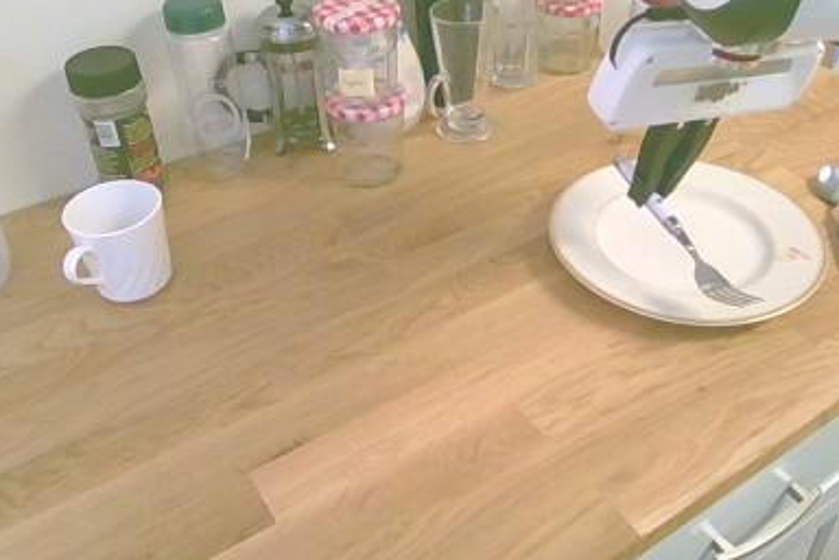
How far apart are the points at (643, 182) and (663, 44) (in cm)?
16.5
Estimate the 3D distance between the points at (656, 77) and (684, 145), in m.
0.10
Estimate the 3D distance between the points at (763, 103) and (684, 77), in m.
0.10
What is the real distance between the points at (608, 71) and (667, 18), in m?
0.06
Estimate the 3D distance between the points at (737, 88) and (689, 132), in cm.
5.4
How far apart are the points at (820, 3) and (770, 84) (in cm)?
22.8
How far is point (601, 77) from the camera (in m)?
0.64
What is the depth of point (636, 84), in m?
0.63
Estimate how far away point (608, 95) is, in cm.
63.2
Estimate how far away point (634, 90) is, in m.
0.63
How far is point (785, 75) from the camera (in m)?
0.69
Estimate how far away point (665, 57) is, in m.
0.62
